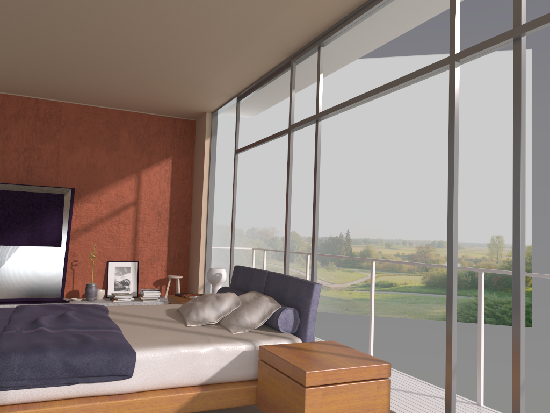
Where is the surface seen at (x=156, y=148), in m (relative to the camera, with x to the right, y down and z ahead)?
(-1.89, -0.92, 7.58)

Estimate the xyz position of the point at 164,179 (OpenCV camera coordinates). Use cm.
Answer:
(-177, -43, 762)

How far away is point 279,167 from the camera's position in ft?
80.7

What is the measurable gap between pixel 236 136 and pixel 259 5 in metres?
2.70

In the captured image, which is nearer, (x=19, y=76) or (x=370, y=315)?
(x=370, y=315)

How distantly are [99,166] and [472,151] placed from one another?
19370 millimetres

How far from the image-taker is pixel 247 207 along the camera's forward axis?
24.9 m

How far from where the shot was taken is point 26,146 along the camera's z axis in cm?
680

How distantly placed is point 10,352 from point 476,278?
22.2m

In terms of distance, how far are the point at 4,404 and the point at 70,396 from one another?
12.7 inches

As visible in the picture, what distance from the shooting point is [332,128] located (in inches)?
948

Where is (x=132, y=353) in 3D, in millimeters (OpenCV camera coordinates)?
(-839, 868, 2814)

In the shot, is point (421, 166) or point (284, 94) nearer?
point (284, 94)

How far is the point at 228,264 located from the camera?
24.9 metres

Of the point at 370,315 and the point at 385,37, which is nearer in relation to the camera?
the point at 385,37

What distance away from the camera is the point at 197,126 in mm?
7804

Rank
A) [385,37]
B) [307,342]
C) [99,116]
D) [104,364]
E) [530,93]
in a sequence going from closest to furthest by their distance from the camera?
[104,364], [307,342], [385,37], [99,116], [530,93]

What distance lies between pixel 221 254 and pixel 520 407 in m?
23.0

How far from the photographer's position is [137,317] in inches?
155

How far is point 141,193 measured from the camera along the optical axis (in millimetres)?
7460

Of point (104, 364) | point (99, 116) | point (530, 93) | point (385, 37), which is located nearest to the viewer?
point (104, 364)

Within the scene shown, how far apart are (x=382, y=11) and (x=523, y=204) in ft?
7.22

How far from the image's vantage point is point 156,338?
3147 millimetres
